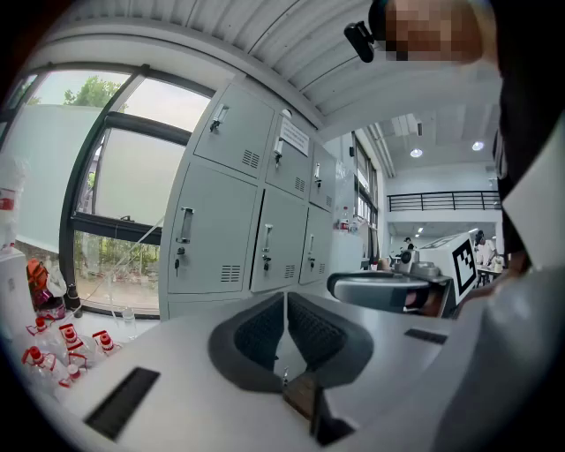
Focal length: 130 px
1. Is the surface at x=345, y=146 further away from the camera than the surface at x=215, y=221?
yes
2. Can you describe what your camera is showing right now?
A fisheye view past my dark gripper jaws shows a bank of grey metal lockers beside large windows, with red-capped clear plastic bottles on the left and a large open room on the right.
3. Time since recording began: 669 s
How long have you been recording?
669 seconds
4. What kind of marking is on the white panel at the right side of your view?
It has a black-and-white square marker pattern, like a fiducial tag.
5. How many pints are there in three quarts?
6 pints
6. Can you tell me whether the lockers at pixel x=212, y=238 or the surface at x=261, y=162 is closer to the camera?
the lockers at pixel x=212, y=238
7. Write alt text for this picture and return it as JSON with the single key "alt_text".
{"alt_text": "Fisheye view from a gripper camera of grey metal lockers next to large windows in a bright indoor space"}
